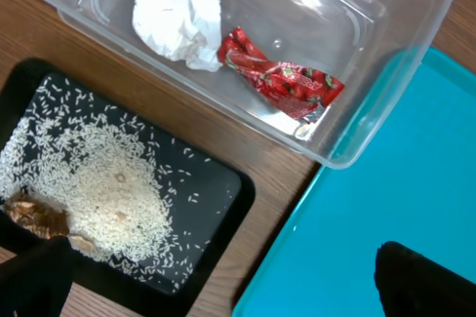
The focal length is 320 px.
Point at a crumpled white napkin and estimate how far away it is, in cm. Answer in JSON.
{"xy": [172, 15], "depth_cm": 30.4}
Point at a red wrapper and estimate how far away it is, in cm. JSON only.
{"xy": [283, 79], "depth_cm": 32.1}
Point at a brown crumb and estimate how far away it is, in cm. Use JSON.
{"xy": [41, 218], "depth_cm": 33.5}
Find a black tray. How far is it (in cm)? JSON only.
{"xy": [217, 195], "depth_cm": 36.3}
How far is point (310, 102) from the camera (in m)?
0.297
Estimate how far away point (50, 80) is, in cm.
33.8
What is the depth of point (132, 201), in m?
0.354
